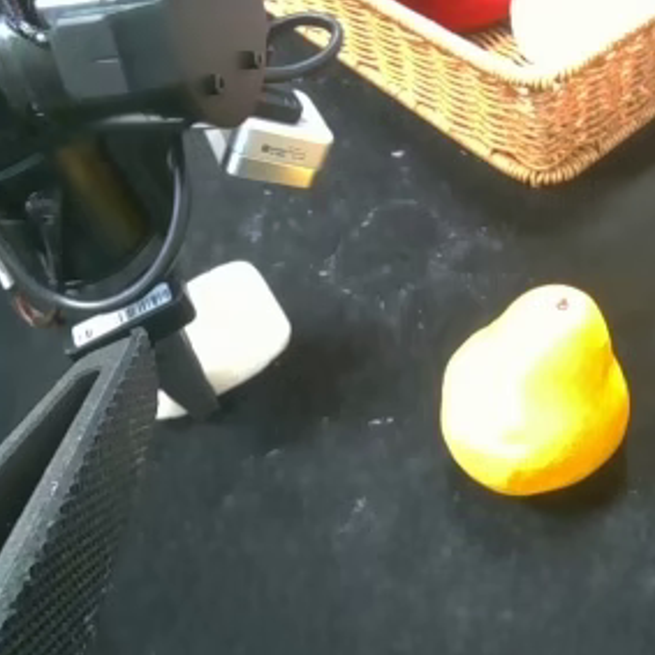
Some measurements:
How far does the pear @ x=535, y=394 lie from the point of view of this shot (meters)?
Around 0.266 m.
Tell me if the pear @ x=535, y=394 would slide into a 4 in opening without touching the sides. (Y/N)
Y.
